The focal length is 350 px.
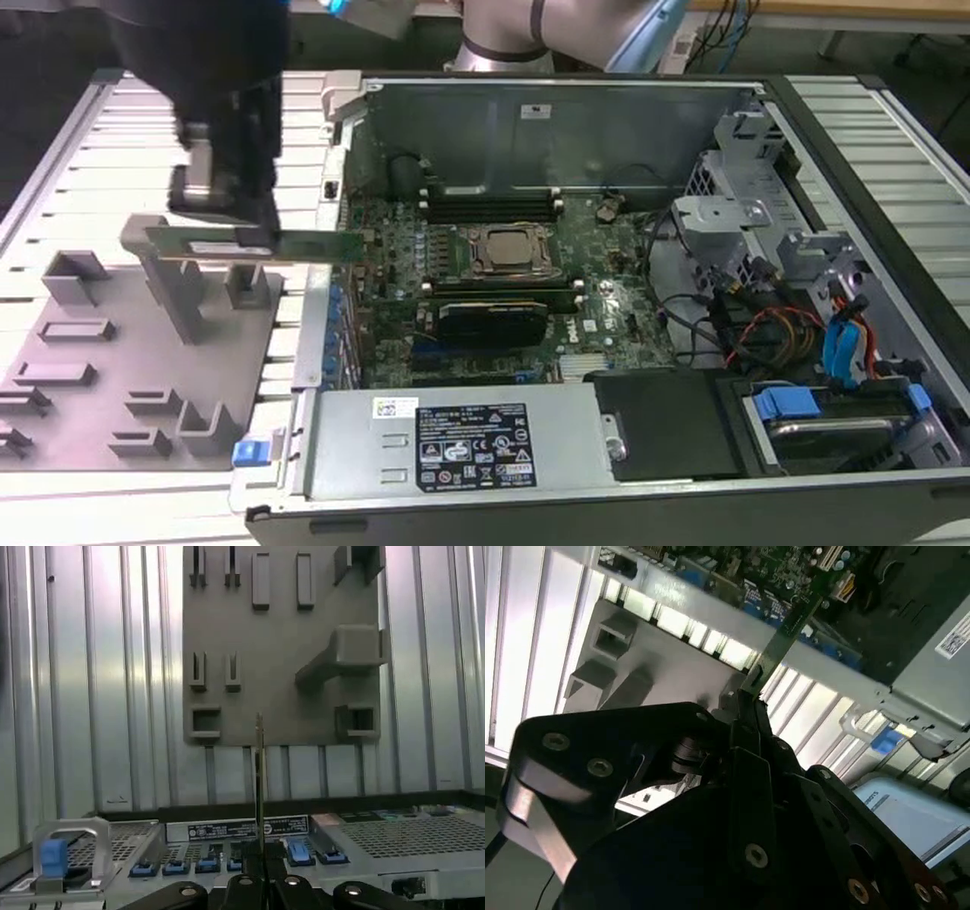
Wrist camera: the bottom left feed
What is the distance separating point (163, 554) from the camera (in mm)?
368

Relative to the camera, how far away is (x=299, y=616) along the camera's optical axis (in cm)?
36.1

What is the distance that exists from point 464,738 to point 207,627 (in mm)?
301

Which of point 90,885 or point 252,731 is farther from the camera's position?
point 252,731

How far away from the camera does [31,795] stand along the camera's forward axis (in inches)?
14.01

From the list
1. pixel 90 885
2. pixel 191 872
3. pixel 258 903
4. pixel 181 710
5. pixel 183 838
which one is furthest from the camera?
pixel 181 710

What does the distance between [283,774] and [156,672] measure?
0.171 metres

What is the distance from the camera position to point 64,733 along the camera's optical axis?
0.359 metres

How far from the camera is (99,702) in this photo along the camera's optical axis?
361mm

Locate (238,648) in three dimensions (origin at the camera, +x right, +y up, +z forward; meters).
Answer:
(-0.004, 0.083, 0.359)

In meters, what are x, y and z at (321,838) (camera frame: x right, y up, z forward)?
(0.068, -0.095, 0.296)

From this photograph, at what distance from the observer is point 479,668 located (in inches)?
14.73

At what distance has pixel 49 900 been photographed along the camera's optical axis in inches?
7.56

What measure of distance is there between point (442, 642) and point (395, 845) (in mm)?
245

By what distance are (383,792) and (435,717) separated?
9.9cm

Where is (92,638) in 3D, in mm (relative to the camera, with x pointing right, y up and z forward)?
(-159, 94, 363)

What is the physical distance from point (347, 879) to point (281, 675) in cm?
21.7

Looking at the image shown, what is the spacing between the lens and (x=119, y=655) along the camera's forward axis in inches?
14.30

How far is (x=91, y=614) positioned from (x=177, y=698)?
0.128 metres

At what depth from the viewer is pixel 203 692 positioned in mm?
357

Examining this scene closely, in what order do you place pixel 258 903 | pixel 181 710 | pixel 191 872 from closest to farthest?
pixel 258 903, pixel 191 872, pixel 181 710

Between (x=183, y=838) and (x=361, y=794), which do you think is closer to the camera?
(x=183, y=838)

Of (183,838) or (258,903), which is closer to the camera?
(258,903)
